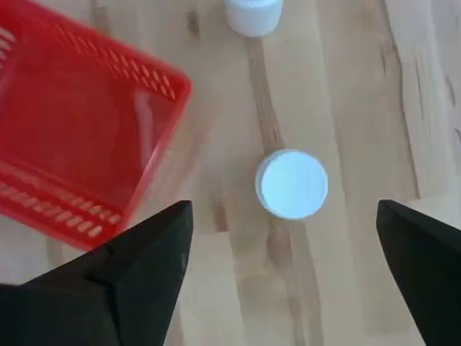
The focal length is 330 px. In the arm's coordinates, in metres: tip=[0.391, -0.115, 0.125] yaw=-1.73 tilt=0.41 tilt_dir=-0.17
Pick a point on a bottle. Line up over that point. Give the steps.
Bottle: at (292, 184)
Going straight down, the gripper lands at: (282, 203)
Error right in the picture: about 0.004 m
Error up in the picture: about 0.010 m
Picture right, in the arm's axes = (cos(yaw), sin(yaw)) = (cos(-1.73), sin(-1.73)) = (-0.159, -0.987)
Picture up, in the arm's axes = (-sin(yaw), cos(yaw)) = (0.987, -0.159)
Move = error right * picture right + error up * picture up = 0.004 * (-0.159, -0.987) + 0.010 * (0.987, -0.159) = (0.009, -0.006) m
Target = tip + move = (0.391, -0.115) + (0.009, -0.006) = (0.400, -0.121) m
Length of the move = sqrt(0.009^2 + (-0.006)^2) = 0.011 m
Lined up before the move (within 0.02 m)? 0.011 < 0.02, so yes
